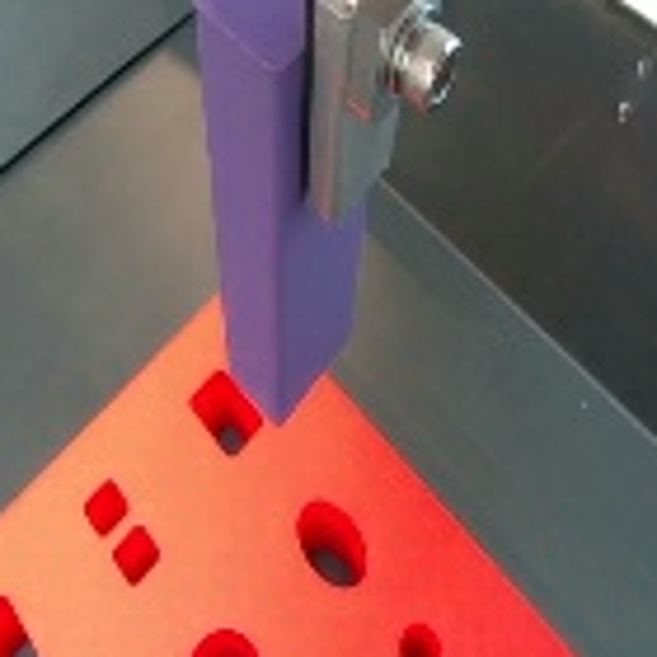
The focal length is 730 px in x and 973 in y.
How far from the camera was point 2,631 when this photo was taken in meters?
0.349

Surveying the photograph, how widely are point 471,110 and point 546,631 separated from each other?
8.81 inches

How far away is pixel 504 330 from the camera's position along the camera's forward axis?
462mm

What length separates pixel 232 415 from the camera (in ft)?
1.338

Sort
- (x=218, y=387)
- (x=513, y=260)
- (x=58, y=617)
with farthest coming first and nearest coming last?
(x=513, y=260) > (x=218, y=387) > (x=58, y=617)

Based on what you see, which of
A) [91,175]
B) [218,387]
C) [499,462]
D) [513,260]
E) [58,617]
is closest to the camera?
[58,617]

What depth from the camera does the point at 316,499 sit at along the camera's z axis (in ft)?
1.187

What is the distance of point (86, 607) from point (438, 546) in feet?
0.543

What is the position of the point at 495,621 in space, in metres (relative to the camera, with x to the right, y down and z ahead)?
(0.074, 0.098, 0.340)

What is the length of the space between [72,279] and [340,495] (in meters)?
0.222

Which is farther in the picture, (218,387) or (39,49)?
(39,49)

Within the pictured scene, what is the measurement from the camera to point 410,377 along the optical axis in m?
0.447

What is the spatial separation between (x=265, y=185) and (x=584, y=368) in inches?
13.86

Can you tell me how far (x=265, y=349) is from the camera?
0.182m

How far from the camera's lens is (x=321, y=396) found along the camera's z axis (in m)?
0.384

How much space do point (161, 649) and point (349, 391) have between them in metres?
0.163

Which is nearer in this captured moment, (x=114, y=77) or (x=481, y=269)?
(x=481, y=269)

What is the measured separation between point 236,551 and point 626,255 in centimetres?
23.8

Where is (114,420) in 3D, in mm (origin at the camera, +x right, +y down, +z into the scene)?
(-111, 36, 376)

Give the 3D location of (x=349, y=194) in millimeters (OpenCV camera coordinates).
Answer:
(4, -20, 143)

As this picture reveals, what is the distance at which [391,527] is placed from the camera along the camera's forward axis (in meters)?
0.357

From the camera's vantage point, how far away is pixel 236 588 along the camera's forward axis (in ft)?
1.122

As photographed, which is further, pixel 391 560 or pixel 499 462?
pixel 499 462
